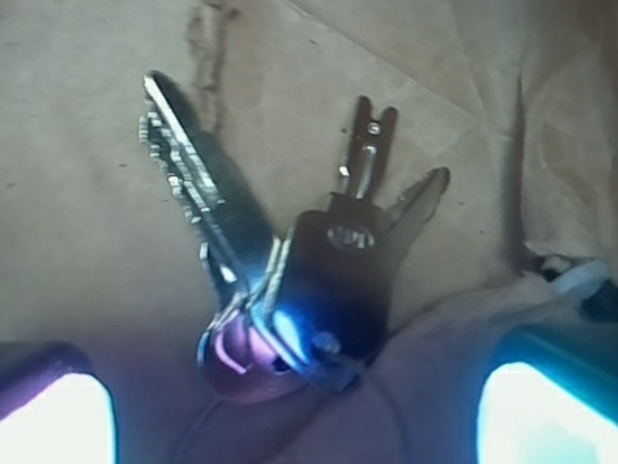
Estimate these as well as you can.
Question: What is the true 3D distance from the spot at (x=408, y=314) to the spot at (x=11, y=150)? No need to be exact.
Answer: Best guess: 8 centimeters.

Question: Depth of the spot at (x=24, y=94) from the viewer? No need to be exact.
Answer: It's 9 centimeters away.

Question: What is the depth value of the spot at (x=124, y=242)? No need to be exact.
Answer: 9 centimeters, roughly.

